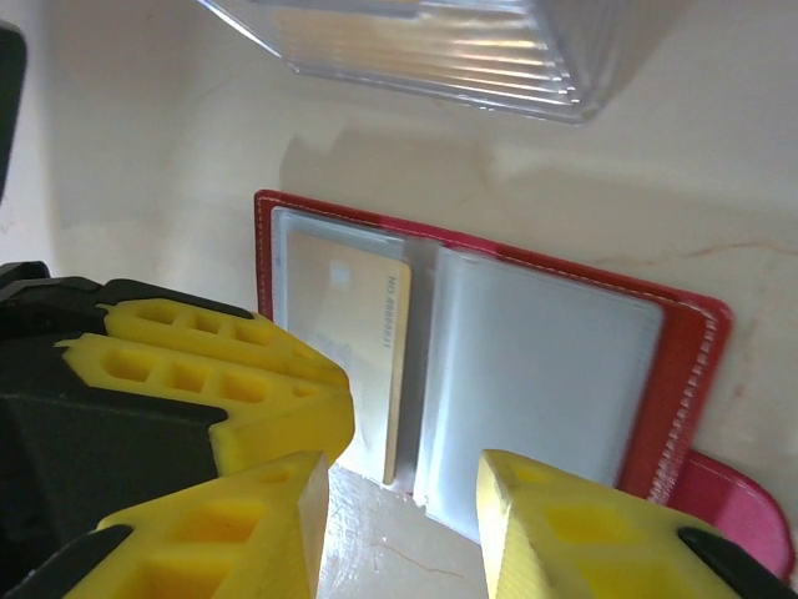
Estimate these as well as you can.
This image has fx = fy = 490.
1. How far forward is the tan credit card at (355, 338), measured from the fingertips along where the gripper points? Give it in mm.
75
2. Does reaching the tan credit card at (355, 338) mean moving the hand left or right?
left
